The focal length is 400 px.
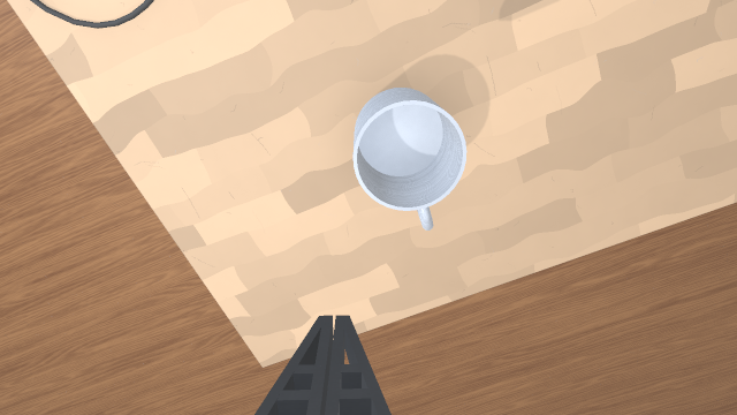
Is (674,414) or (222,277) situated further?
(674,414)

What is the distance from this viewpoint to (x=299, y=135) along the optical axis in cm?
38.4

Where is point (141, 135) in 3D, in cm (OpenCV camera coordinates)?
(-21.9, -6.9, 38.1)

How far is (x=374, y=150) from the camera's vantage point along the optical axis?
0.39 metres

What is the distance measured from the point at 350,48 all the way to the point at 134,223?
98.3 cm

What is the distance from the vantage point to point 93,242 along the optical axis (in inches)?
43.64

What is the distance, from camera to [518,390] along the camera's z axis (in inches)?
53.76

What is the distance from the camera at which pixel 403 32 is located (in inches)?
13.80

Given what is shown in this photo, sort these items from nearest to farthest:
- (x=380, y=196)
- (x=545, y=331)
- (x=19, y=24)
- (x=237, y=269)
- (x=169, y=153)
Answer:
(x=380, y=196) < (x=169, y=153) < (x=237, y=269) < (x=19, y=24) < (x=545, y=331)

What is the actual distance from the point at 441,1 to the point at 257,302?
36.6 centimetres

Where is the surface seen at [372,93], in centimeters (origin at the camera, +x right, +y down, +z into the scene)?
(0.4, -10.6, 37.1)

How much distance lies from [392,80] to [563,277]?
104.9 cm

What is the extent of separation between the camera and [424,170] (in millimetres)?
391

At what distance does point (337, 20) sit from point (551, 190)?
0.27 meters

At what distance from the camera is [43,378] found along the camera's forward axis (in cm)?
129.8

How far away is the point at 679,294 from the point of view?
4.009ft

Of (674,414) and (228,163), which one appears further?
(674,414)
